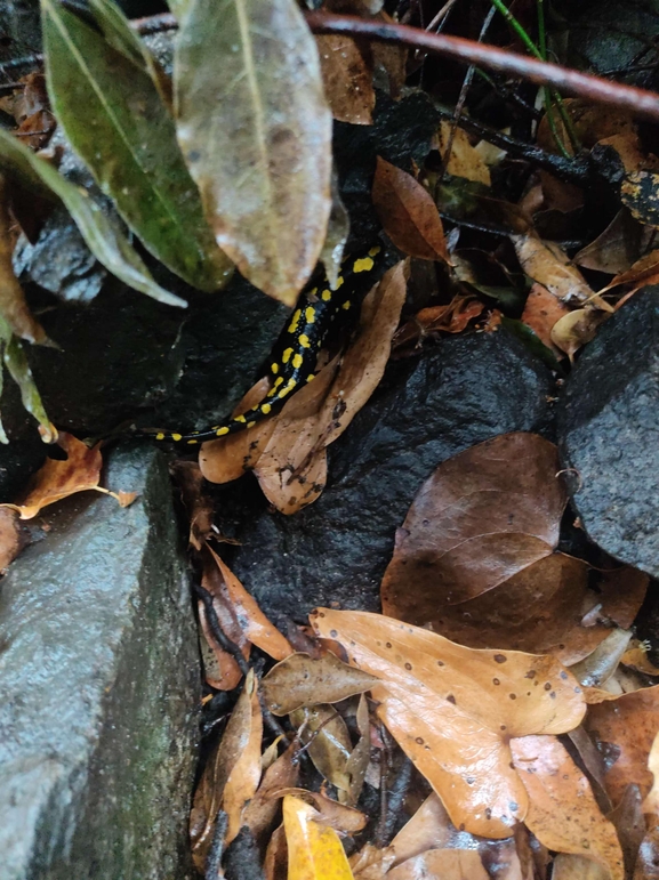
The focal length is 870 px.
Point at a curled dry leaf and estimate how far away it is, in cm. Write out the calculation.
Position in the image: (459, 711)
Edge pixels: (320, 608), (525, 793)
Size in pixels = √((525 - 320)² + (793 - 608)²) = 276 px
True size ≈ 11.2 cm
Depth = focal length × true size / size in pixels = 870 × 11.2 / 276 = 35.3 cm
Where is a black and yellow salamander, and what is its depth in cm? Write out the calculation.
Position in the image: (297, 345)
Edge pixels: (192, 445), (382, 249)
Size in pixels = √((382 - 192)² + (445 - 249)²) = 273 px
True size ≈ 13.7 cm
Depth = focal length × true size / size in pixels = 870 × 13.7 / 273 = 43.7 cm
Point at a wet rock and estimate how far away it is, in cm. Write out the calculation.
Position in the image: (385, 471)
Edge pixels: (257, 597), (520, 344)
Size in pixels = √((520 - 257)² + (597 - 344)²) = 365 px
True size ≈ 16.7 cm
Depth = focal length × true size / size in pixels = 870 × 16.7 / 365 = 39.8 cm
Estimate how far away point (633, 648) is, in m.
0.39
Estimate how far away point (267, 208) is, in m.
0.26
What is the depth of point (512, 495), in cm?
37.9
